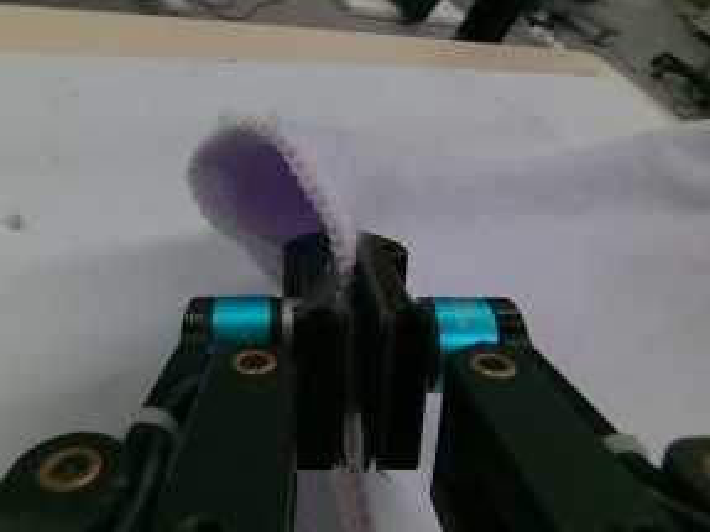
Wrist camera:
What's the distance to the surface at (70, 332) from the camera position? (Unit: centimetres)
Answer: About 13.9 centimetres.
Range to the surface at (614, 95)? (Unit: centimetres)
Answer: About 48.1 centimetres.
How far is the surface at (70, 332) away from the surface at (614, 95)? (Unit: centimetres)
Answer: About 48.1 centimetres.
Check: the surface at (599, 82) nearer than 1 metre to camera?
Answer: Yes.
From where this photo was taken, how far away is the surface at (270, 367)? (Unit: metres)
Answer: About 0.071 metres.
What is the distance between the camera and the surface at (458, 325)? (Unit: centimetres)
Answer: About 8.8 centimetres.
